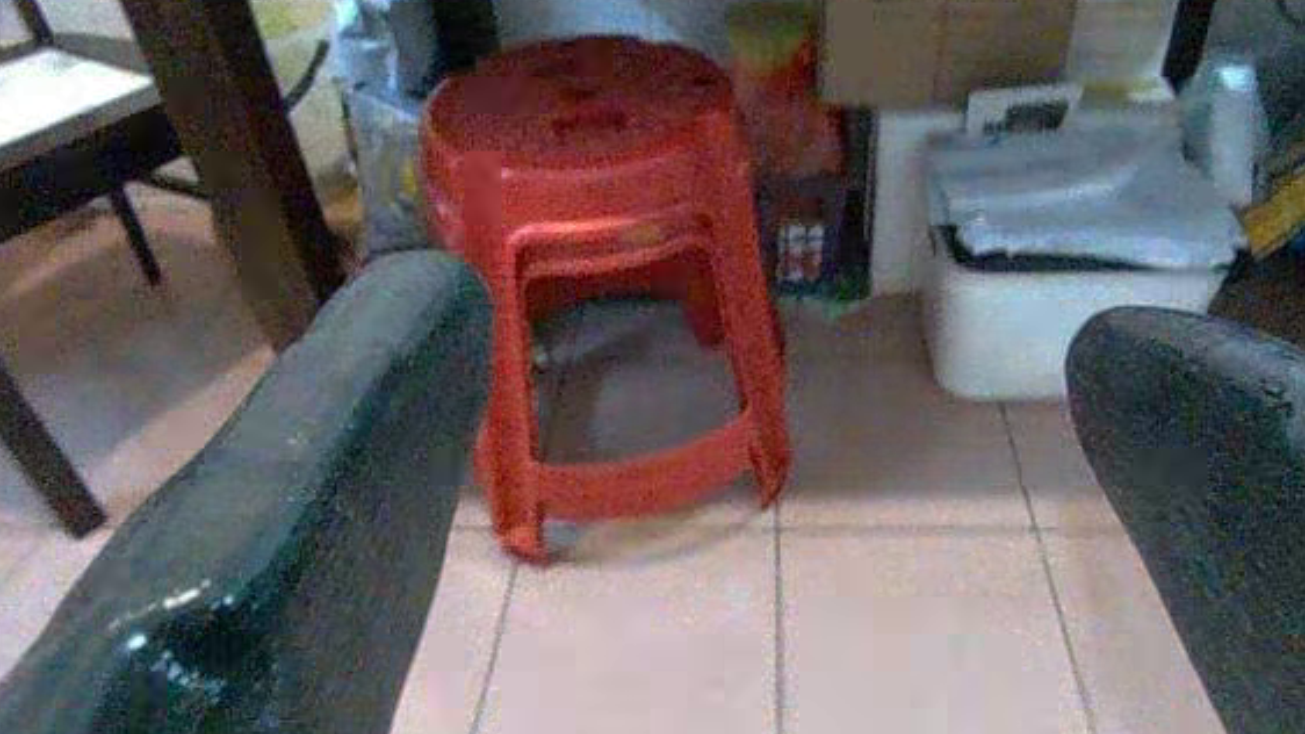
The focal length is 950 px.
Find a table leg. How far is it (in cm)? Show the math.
Location: (196, 31)
Edge pixels: (176, 127), (274, 85)
Apparent size = √((274 − 176)² + (127 − 85)²) = 107 px
Physical size ≈ 8.4 cm
Depth = focal length × physical size ÷ apparent size = 950 × 8.4 ÷ 107 = 74.6 cm
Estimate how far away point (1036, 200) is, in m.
1.07
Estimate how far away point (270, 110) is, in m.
0.80
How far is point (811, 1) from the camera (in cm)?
118.5
